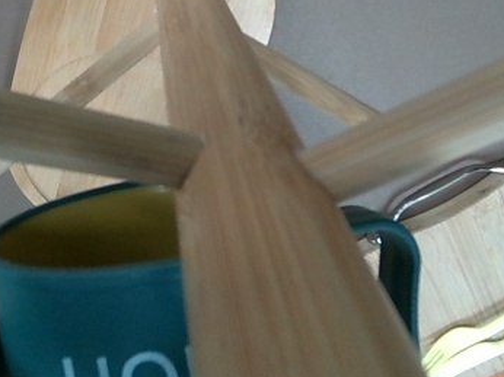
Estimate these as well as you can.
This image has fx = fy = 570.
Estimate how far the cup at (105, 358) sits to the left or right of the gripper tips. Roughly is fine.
Left by 1 cm
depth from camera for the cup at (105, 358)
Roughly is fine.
10 cm
